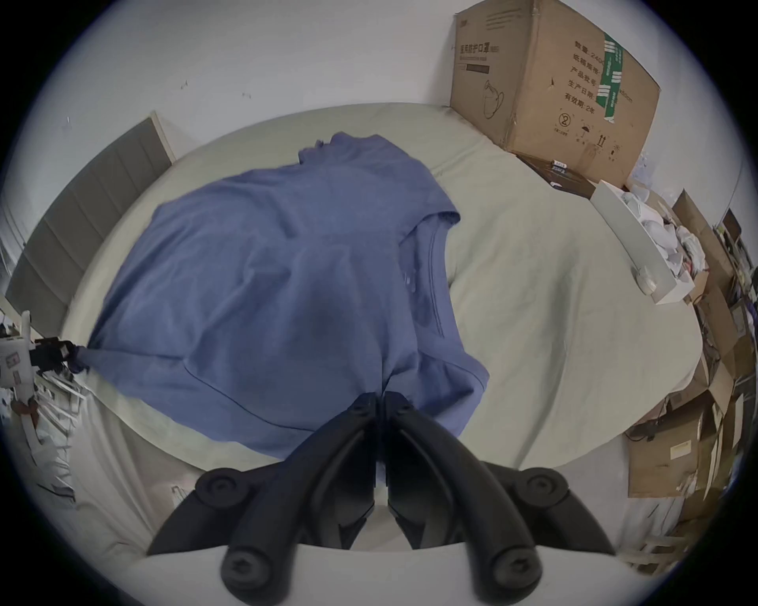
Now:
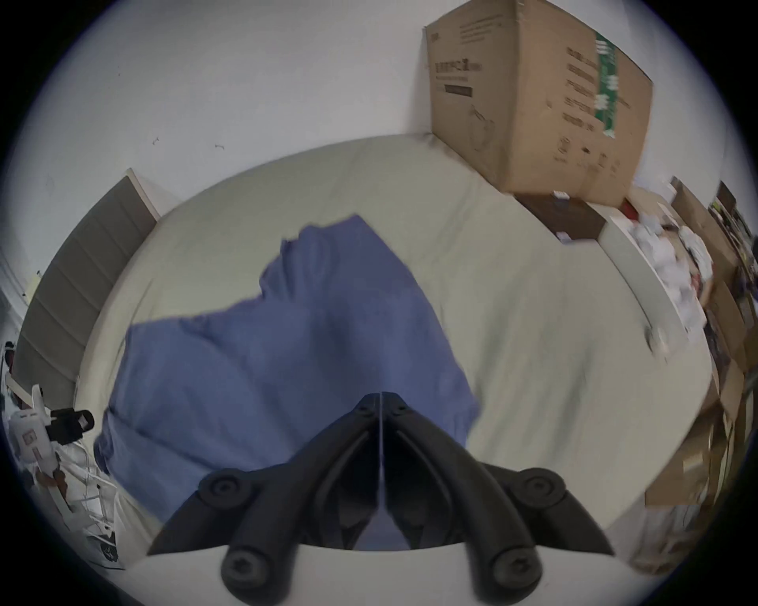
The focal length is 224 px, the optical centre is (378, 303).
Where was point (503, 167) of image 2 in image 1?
[508, 131]
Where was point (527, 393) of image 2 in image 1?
[519, 267]
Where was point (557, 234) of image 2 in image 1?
[550, 182]
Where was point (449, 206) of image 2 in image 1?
[456, 149]
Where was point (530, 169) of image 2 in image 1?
[531, 135]
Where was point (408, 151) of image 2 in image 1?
[425, 115]
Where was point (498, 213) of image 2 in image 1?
[498, 160]
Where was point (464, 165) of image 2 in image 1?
[474, 130]
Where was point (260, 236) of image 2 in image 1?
[285, 155]
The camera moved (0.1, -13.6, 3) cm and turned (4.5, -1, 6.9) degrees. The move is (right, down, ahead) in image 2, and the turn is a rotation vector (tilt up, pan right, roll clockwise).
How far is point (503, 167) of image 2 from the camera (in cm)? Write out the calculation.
Match in image 1: (508, 131)
Lens distortion: too large to triangulate
Estimated depth ≈ 38.1 cm
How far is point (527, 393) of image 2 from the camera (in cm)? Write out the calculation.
Match in image 1: (519, 267)
Lens distortion: too large to triangulate
Estimated depth ≈ 18.8 cm
